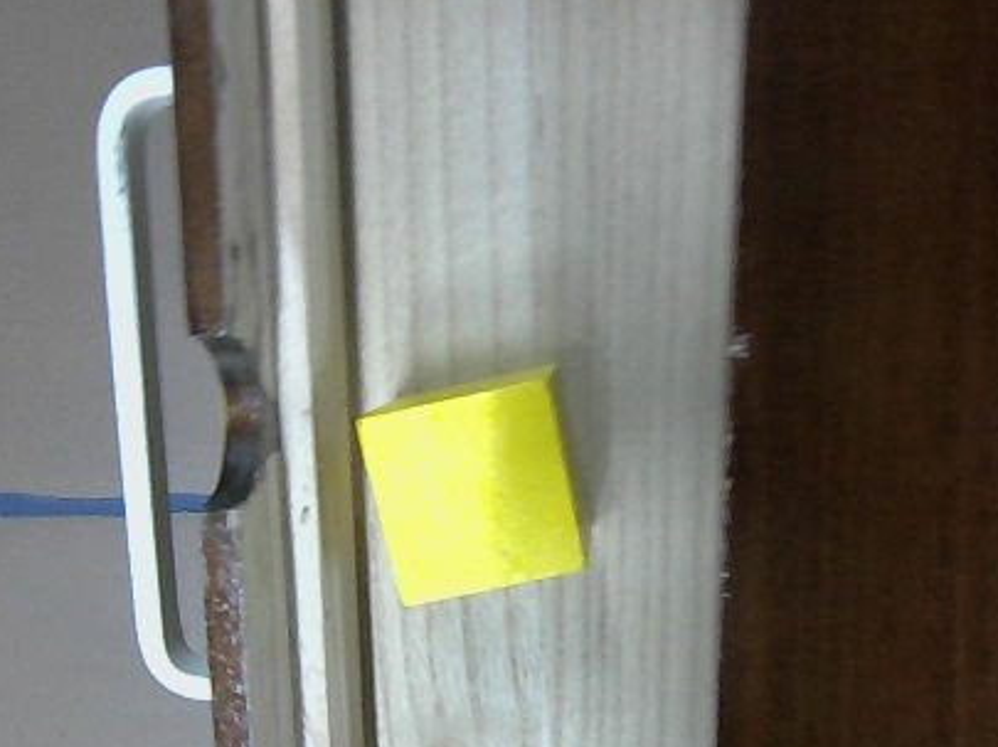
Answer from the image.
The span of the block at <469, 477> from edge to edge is 5.0 centimetres.
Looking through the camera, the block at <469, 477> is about 28.9 centimetres away.
